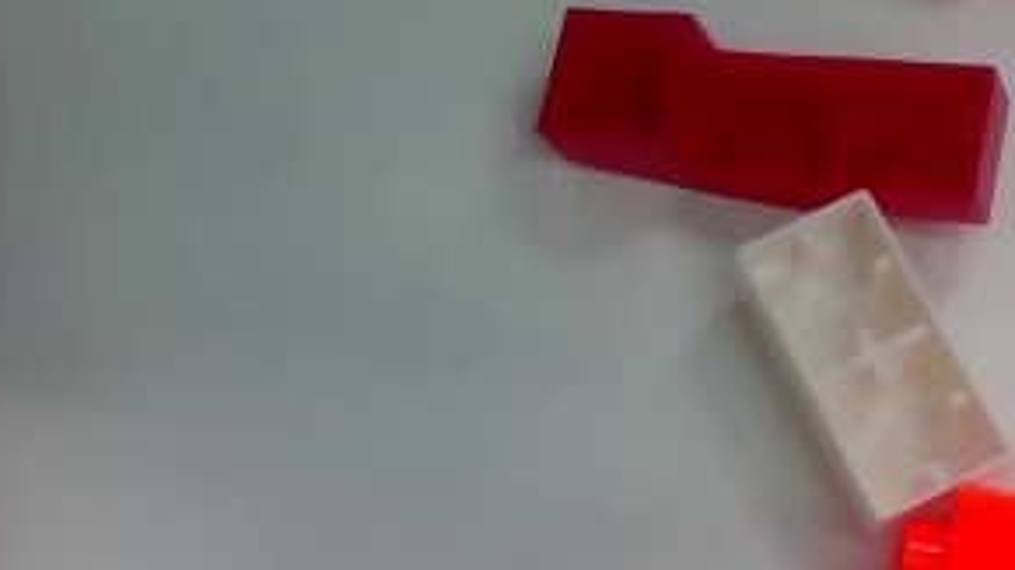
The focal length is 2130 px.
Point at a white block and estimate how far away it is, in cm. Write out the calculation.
Location: (880, 375)
Edge pixels: (796, 224), (940, 492)
Span in the image = sqrt((940 - 796)**2 + (492 - 224)**2) = 304 px
Physical span ~ 3.1 cm
Distance from the camera = focal length * physical span / span in the image = 2130 * 3.1 / 304 = 21.7 cm
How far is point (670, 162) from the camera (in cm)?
23.3
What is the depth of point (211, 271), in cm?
24.2
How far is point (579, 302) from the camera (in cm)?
23.7
